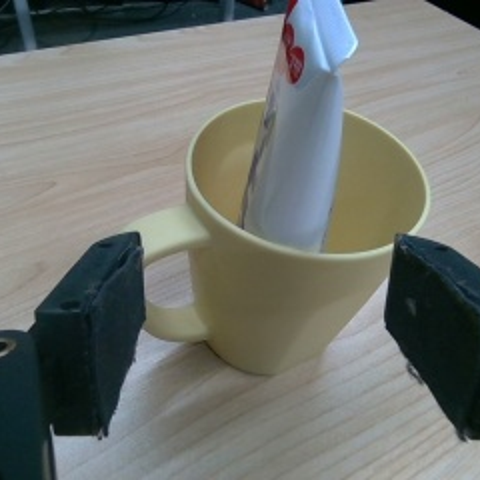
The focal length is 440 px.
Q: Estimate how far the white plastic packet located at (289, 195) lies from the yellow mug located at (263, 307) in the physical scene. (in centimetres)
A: 4.9 cm
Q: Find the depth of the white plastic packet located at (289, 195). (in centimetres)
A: 12.1 cm
